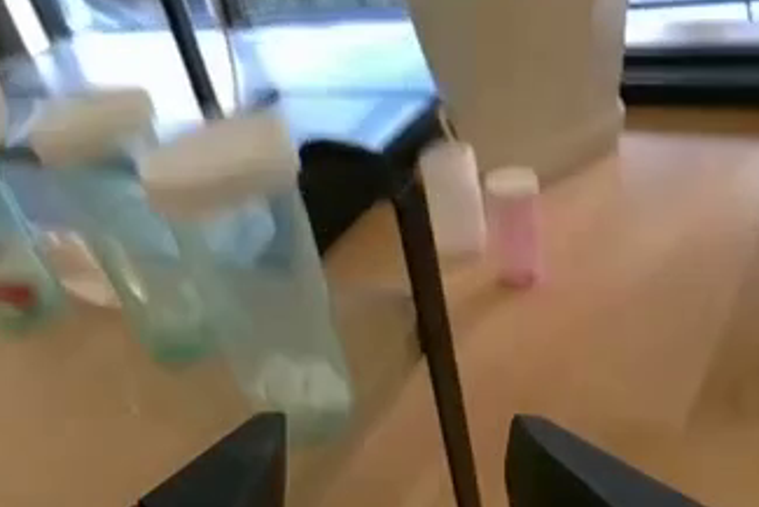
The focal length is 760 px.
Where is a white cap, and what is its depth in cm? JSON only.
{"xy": [230, 162], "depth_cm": 12.5}
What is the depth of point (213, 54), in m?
3.510
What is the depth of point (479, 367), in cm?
38.0
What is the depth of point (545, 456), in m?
0.090
